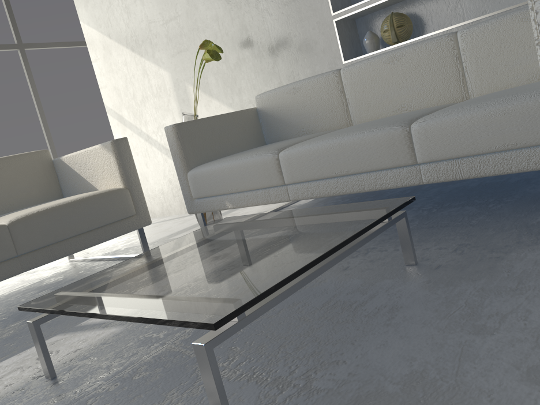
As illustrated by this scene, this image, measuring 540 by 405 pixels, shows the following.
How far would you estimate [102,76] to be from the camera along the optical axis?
13.1 feet

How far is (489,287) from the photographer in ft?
3.75

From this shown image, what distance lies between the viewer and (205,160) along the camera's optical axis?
2507 millimetres

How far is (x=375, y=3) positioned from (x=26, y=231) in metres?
1.89

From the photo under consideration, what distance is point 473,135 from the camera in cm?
153

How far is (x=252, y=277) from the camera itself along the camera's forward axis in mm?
997

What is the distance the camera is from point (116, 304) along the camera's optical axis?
3.48 feet

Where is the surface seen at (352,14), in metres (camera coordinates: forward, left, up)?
(2.62, -0.42, 0.97)

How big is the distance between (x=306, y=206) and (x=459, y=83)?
102 cm

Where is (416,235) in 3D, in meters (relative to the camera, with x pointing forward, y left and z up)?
(1.70, -0.48, -0.11)

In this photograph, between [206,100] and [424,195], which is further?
[206,100]

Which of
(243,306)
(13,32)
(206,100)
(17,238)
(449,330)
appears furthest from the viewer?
(13,32)

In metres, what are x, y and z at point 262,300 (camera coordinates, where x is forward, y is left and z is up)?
(0.96, 0.01, -0.18)

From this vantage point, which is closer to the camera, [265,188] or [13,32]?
[265,188]

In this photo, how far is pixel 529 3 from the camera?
34cm

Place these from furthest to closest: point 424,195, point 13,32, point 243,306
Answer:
point 13,32, point 424,195, point 243,306

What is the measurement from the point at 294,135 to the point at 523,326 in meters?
1.89

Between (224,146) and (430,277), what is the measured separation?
1544 millimetres

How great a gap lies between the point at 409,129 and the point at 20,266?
1562 mm

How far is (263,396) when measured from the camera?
927mm

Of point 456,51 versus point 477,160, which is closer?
point 477,160

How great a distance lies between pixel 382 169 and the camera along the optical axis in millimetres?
1785

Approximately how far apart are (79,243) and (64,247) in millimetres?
68
